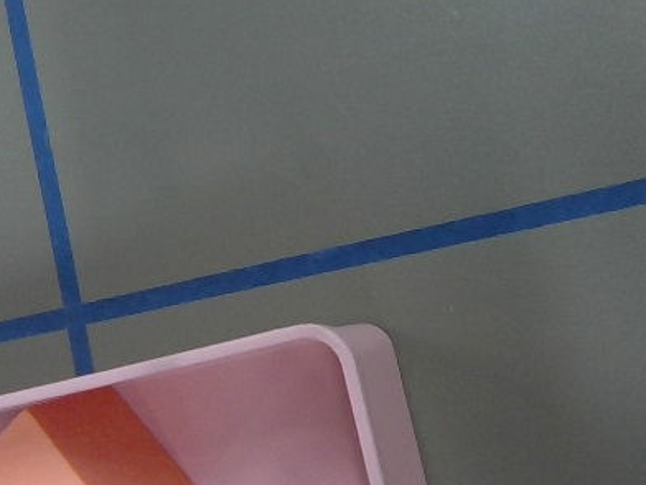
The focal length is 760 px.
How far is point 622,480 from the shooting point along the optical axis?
300mm

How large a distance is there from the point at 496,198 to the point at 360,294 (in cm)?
7.0

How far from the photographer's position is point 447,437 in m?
0.32

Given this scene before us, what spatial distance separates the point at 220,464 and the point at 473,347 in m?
0.12

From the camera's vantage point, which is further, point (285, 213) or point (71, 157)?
point (71, 157)

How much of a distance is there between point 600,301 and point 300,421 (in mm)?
135

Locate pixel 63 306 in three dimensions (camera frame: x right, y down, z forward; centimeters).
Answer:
(-12.4, 3.0, 36.7)

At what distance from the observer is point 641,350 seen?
0.975ft

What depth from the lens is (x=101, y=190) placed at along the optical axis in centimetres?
36.1

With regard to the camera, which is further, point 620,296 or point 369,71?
point 369,71

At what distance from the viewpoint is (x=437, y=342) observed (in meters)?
0.32

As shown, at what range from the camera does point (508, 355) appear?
31.1 cm

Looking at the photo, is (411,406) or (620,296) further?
(411,406)

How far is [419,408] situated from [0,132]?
24.1 centimetres

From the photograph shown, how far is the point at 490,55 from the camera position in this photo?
31.2cm

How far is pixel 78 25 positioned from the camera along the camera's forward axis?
0.36m

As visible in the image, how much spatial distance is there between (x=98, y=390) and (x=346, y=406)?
11.3 cm

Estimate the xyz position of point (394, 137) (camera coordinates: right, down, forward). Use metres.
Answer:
(0.031, -0.045, 0.323)

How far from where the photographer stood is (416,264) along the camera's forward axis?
12.63 inches

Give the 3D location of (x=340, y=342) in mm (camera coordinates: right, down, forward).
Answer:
(5, 29, 224)

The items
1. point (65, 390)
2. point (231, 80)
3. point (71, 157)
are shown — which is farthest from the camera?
point (71, 157)

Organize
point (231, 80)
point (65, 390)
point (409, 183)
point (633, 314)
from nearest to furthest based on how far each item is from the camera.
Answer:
1. point (65, 390)
2. point (633, 314)
3. point (409, 183)
4. point (231, 80)

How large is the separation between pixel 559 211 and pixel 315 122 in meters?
0.11
